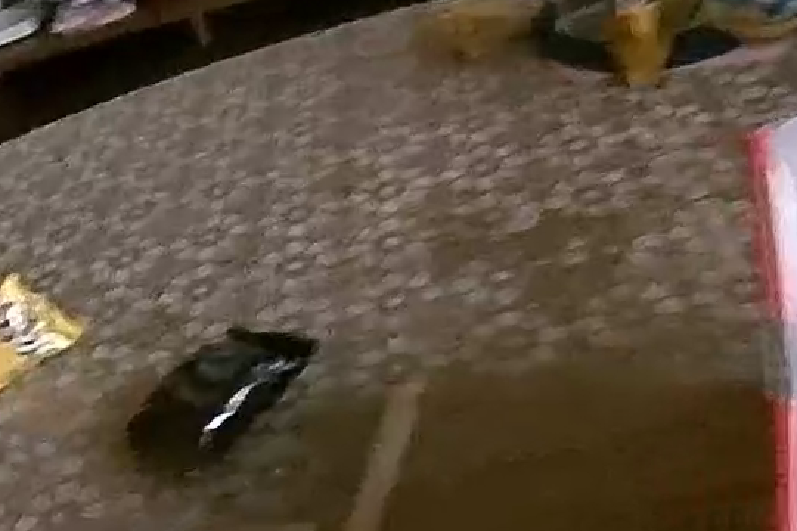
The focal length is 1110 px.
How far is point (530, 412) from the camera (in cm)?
41.1
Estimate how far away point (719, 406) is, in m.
0.392
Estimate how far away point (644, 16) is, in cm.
57.4
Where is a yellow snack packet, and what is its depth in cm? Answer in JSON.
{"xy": [28, 331], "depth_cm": 49.7}
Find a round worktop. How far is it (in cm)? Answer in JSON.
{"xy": [346, 198], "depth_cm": 55.9}
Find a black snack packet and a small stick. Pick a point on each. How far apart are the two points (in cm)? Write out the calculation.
Black snack packet: pixel (220, 397), depth ~ 41.7 cm
Small stick: pixel (383, 463), depth ~ 39.7 cm
Offset in the image plane ~ 6.8 cm
Depth offset = 41.7 - 39.7 = 2.0 cm
Total distance = sqrt(offset in the image plane**2 + depth offset**2) = sqrt(6.8**2 + 2.0**2) = 7.1 cm
